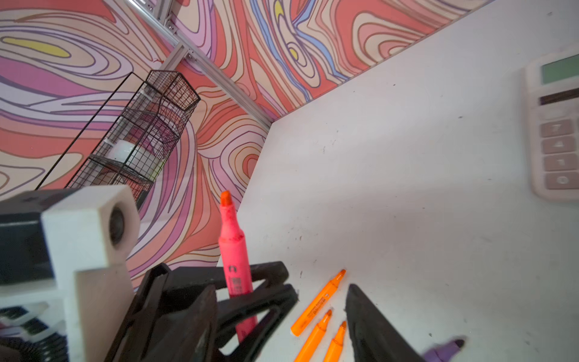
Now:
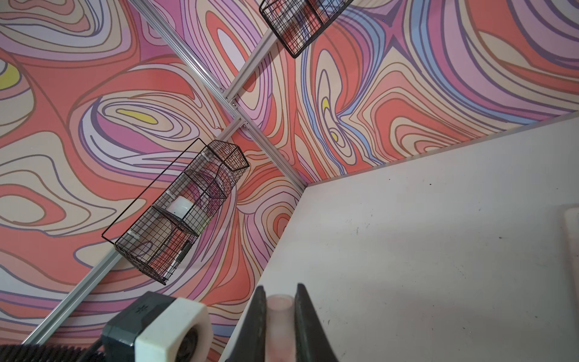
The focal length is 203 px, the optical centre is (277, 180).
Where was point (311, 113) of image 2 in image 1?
[264, 26]
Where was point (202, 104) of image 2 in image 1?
[129, 29]
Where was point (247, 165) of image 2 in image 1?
[199, 99]
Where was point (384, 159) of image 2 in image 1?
[348, 72]
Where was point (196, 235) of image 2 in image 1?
[150, 182]
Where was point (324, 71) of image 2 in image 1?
out of view
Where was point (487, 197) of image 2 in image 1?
[450, 81]
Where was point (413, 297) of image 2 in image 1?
[378, 194]
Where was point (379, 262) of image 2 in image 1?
[345, 173]
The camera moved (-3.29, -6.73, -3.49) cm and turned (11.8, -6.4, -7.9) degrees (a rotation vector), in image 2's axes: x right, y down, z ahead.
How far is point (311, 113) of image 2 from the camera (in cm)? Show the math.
Match in image 1: (264, 26)
Lens distortion: small, but non-square pixels can throw off triangulation
Depth by eye ≈ 64.9 cm
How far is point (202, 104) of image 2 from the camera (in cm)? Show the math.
Match in image 1: (129, 29)
Lens distortion: small, but non-square pixels can throw off triangulation
Depth by eye ≈ 72.6 cm
